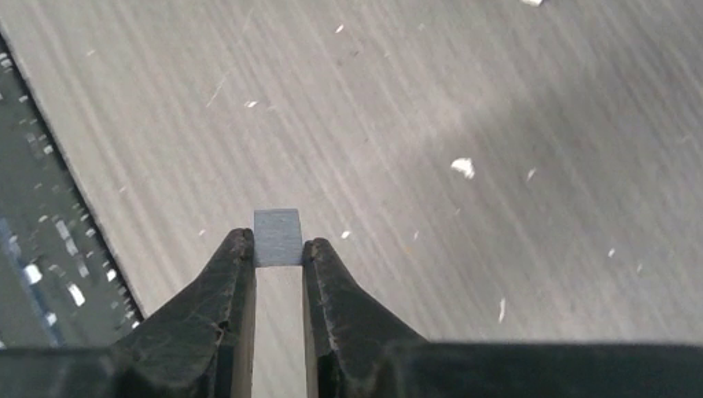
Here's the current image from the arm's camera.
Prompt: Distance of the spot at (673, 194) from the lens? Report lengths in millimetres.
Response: Its depth is about 244 millimetres.

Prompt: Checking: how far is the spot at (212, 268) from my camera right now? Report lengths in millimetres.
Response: It's 116 millimetres away.

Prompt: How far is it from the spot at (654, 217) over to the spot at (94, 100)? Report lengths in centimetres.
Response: That's roughly 28 centimetres.

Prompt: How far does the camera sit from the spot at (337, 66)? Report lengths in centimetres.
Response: The camera is 27 centimetres from the spot at (337, 66).

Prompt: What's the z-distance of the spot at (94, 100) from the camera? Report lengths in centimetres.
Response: Its depth is about 31 centimetres.

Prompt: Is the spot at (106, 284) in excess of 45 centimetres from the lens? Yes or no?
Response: no

